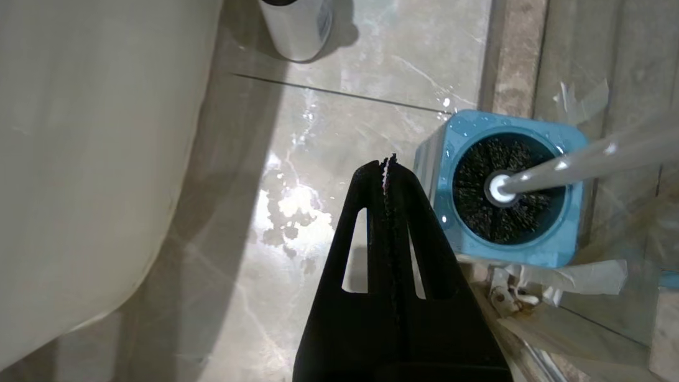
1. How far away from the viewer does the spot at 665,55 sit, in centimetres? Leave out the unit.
44.8
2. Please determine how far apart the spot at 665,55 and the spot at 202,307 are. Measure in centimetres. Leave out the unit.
60.0
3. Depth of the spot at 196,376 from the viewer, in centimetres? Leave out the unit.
46.2
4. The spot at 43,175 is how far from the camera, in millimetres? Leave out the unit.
264
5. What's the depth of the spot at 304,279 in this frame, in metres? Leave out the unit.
0.462
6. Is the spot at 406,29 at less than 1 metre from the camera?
yes
